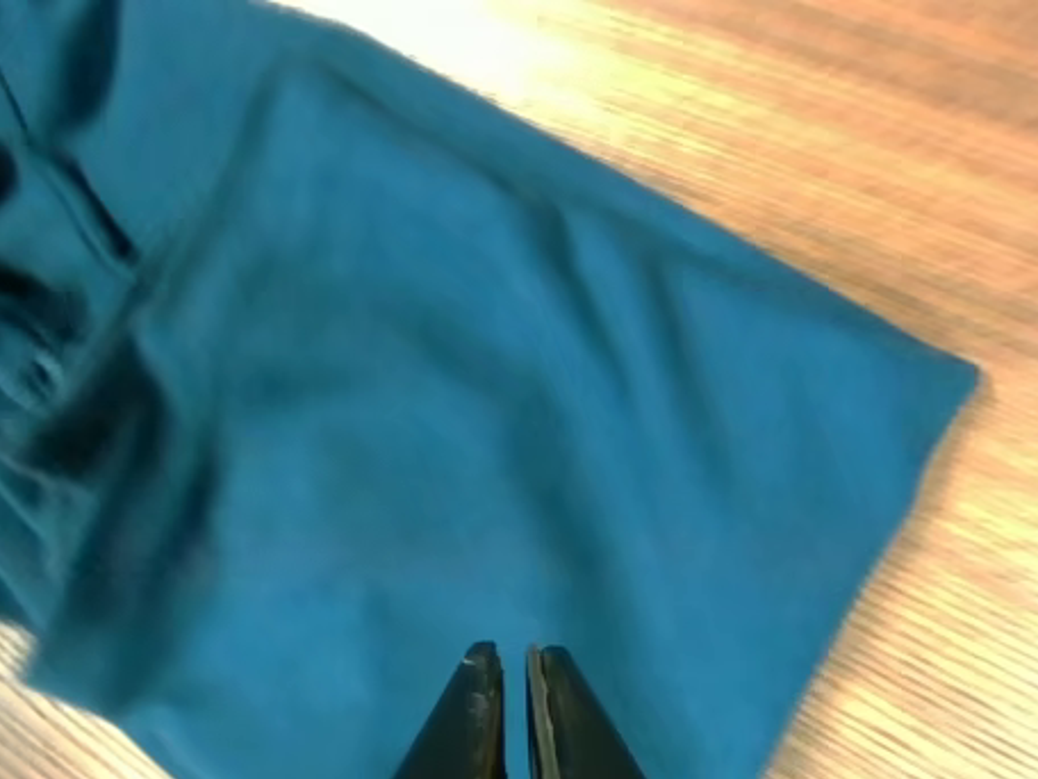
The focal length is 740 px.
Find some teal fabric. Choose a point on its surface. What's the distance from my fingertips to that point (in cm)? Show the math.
Where the fingertips would meet: pixel (528, 679), depth ≈ 9.5 cm
Teal fabric: pixel (312, 397), depth ≈ 22.8 cm
Ahead = object depth − fingertip depth = 22.8 − 9.5 = 13.3 cm
Right of the fingertips ≈ -6.7 cm
Down from the fingertips ≈ -3.8 cm
Distance = √(ahead² + right² + down²) = √(13.3² + (-6.7)² + (-3.8)²) = 15.4 cm
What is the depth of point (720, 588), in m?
0.195
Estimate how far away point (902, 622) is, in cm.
18.5
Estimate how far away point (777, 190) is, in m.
0.188
